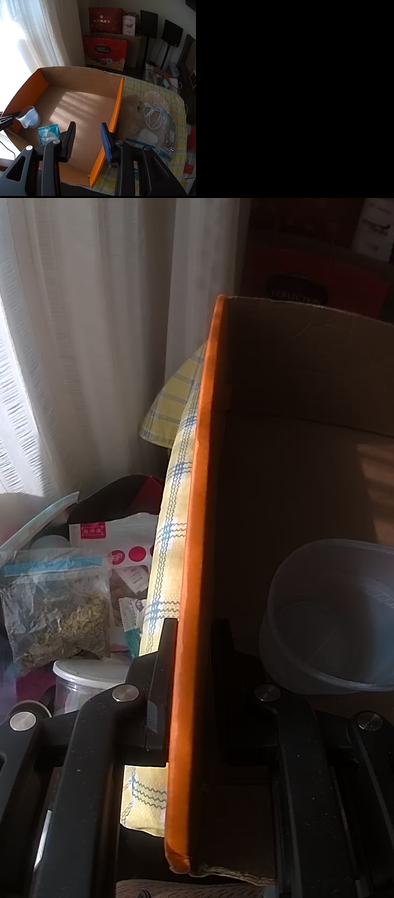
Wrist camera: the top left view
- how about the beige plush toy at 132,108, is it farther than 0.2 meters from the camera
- Yep
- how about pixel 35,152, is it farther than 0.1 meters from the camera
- Nope
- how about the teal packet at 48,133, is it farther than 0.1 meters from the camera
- Yep
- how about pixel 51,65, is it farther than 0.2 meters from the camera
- Yep
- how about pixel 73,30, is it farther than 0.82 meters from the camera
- Nope
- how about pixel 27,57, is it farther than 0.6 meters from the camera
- Nope
